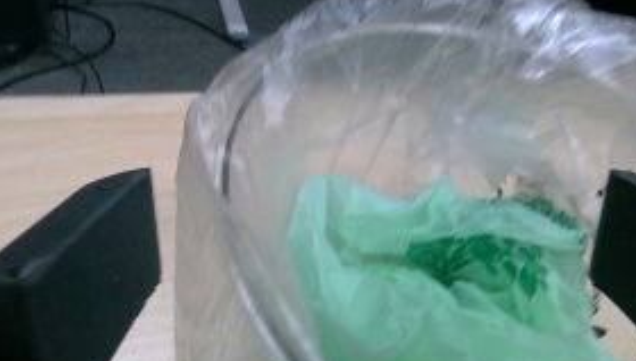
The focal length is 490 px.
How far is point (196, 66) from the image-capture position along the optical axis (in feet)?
5.08

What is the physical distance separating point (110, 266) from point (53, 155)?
0.28m

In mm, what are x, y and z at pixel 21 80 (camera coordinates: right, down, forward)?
(-815, -276, 1361)

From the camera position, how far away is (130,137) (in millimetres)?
339

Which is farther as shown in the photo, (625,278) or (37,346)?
(625,278)

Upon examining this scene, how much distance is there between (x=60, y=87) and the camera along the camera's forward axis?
137.0 cm

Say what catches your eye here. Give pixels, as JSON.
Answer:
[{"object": "clear plastic bag", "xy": [487, 64]}, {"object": "crumpled green bag", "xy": [419, 303]}]

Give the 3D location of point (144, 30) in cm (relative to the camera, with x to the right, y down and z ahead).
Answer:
(-57.8, -50.0, 163.4)

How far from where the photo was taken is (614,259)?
0.306ft

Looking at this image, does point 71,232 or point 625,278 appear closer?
point 71,232

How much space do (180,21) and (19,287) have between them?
5.908 ft

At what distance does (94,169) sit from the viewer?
314mm

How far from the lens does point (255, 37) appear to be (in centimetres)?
171.0

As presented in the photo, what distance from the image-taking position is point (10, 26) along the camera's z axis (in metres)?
1.29

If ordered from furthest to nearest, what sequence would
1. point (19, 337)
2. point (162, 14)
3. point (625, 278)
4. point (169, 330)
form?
point (162, 14) > point (169, 330) > point (625, 278) > point (19, 337)

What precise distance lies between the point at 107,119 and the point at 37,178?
0.07m

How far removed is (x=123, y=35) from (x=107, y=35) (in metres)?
0.05

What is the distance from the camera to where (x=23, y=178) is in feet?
0.99
